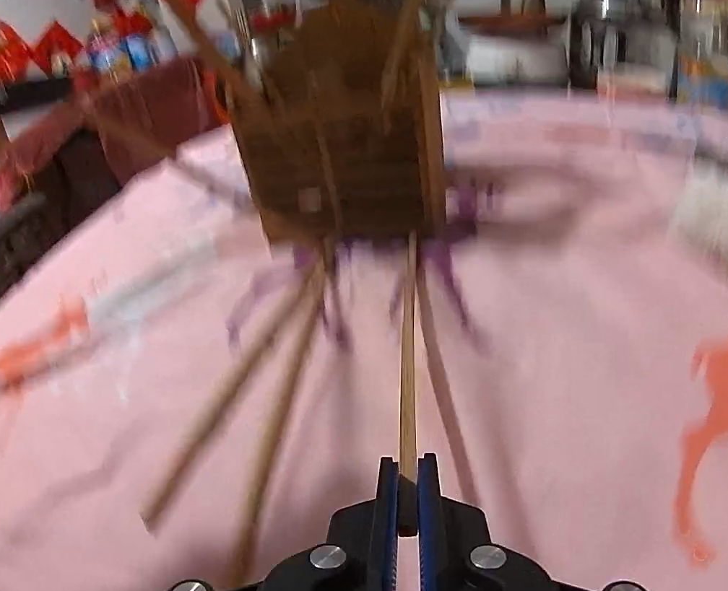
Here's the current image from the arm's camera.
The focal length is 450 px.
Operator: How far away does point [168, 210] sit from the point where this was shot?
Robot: 20.7in
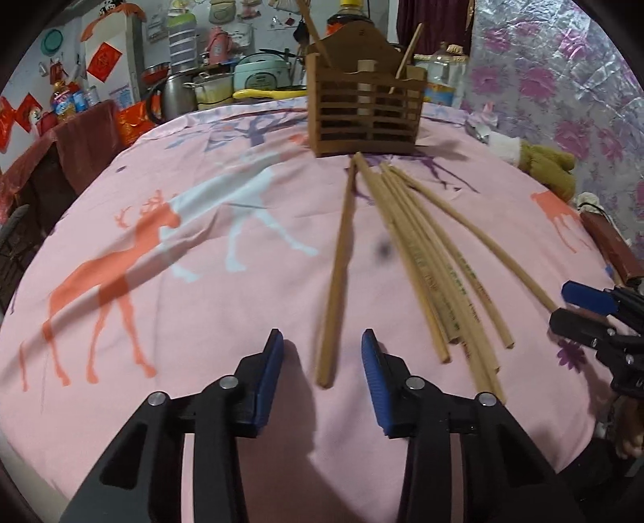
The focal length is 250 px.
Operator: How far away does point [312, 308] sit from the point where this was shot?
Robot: 5.5in
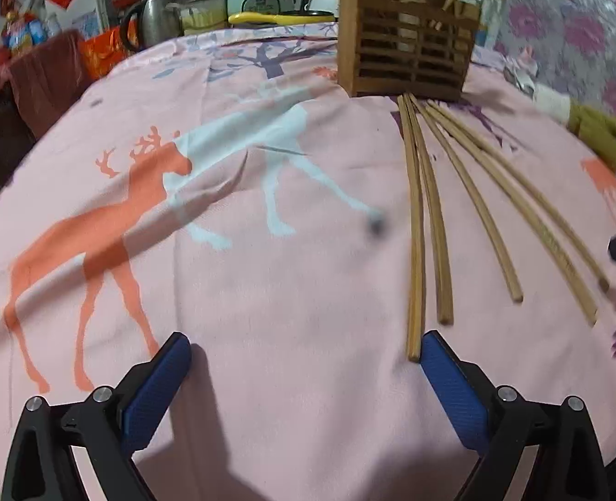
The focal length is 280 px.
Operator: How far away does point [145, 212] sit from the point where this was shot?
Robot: 5.8in
